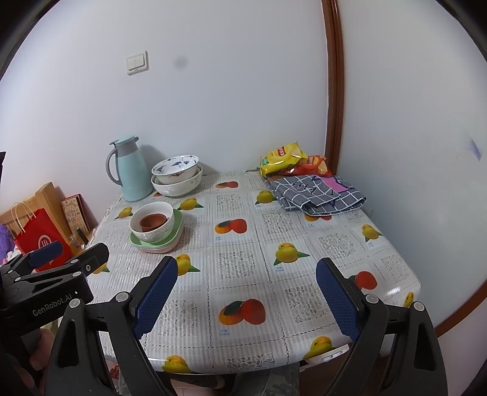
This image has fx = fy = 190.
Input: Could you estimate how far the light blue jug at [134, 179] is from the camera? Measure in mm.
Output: 588 millimeters
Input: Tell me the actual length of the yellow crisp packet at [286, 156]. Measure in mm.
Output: 163 millimeters
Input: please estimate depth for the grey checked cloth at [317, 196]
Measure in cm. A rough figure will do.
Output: 54 centimeters
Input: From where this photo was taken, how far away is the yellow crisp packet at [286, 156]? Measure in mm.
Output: 655 millimeters
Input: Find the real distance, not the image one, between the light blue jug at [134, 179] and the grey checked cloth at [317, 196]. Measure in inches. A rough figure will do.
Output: 25 inches
